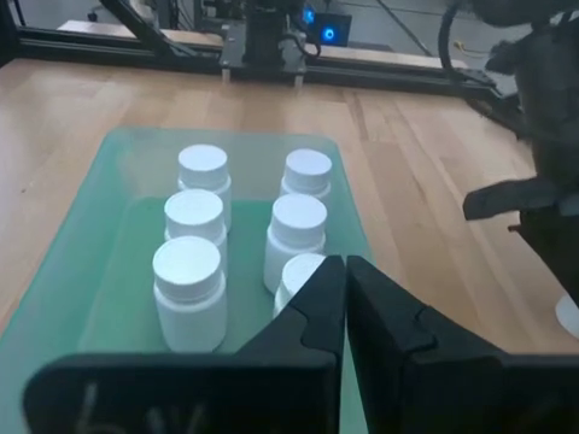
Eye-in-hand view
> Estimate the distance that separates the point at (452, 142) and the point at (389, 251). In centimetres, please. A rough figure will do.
24 centimetres.
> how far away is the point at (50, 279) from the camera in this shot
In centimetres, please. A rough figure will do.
21 centimetres.
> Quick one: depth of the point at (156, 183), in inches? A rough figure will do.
14 inches.
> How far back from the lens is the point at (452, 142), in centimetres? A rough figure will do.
50 centimetres.
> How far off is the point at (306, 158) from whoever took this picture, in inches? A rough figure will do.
12 inches.
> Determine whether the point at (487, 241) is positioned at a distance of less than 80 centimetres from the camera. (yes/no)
Yes.
